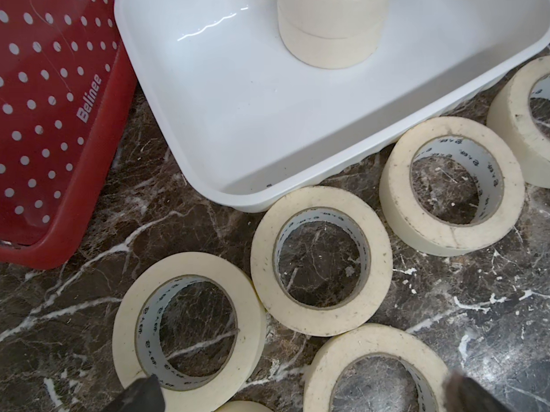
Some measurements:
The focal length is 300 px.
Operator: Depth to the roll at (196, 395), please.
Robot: The roll at (196, 395) appears at a camera distance of 0.220 metres.
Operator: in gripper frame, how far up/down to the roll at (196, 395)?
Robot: For the arm to point straight at the roll at (196, 395), its up/down shift in gripper coordinates is 0.118 metres down.
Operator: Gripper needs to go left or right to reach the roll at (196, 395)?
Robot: The roll at (196, 395) lies to the gripper's left.
